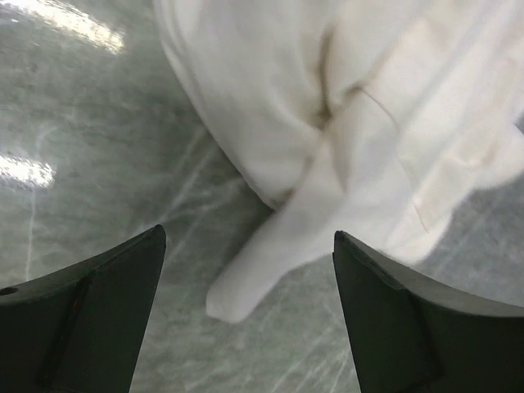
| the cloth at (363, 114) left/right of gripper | right |
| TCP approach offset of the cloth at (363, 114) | 6.1 cm |
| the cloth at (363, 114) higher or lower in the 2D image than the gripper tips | higher |
